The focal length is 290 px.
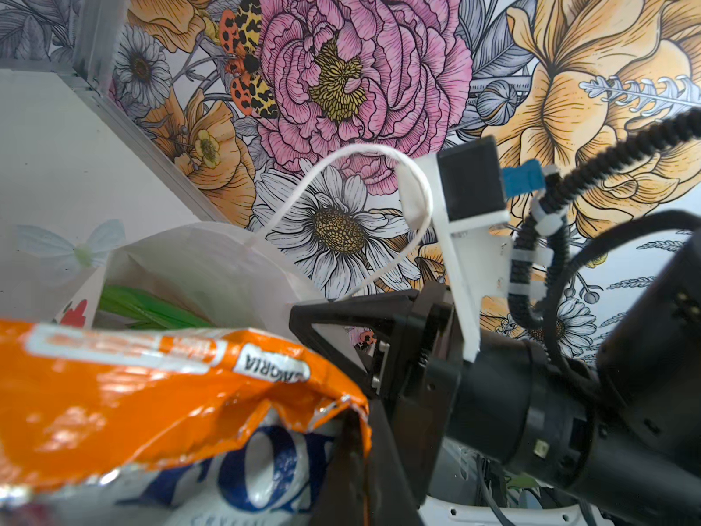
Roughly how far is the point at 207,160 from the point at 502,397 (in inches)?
24.29

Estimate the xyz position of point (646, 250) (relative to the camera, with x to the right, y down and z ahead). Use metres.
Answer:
(0.417, -0.017, 0.389)

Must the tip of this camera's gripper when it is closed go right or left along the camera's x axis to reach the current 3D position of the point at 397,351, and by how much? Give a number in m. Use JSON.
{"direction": "right", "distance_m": 0.018}

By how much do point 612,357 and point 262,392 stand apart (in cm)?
13.3

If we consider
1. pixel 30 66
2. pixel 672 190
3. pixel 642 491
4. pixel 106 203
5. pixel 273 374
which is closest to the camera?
pixel 273 374

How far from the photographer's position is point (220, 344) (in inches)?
2.81

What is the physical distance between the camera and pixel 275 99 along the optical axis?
0.481 meters

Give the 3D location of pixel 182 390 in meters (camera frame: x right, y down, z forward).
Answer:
(-0.037, 0.026, 0.068)

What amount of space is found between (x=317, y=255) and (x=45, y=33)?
1.766 feet

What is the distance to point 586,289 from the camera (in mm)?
438

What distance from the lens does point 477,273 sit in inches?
5.49

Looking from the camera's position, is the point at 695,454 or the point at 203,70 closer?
the point at 695,454

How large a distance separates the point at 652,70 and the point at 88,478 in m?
0.526

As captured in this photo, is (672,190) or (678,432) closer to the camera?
(678,432)

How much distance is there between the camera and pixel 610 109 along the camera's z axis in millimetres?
338

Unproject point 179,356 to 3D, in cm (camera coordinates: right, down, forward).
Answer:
(-3.7, 1.9, 6.8)

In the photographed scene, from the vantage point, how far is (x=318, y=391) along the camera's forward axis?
81 mm

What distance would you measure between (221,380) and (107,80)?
74.0 cm

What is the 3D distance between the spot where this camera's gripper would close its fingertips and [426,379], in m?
0.033

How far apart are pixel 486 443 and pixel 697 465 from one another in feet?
0.225

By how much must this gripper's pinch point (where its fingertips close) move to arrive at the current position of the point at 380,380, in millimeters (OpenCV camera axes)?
(10, 10, 61)

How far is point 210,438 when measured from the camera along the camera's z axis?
71 mm

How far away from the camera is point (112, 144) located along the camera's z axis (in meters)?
0.494

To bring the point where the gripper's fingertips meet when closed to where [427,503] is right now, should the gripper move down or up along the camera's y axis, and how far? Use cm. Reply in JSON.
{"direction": "down", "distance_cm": 17.9}

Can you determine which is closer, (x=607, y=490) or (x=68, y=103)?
(x=607, y=490)

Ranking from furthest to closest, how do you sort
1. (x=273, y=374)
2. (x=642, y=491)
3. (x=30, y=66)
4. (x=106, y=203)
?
(x=30, y=66), (x=106, y=203), (x=642, y=491), (x=273, y=374)

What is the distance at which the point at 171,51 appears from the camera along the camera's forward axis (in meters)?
0.509
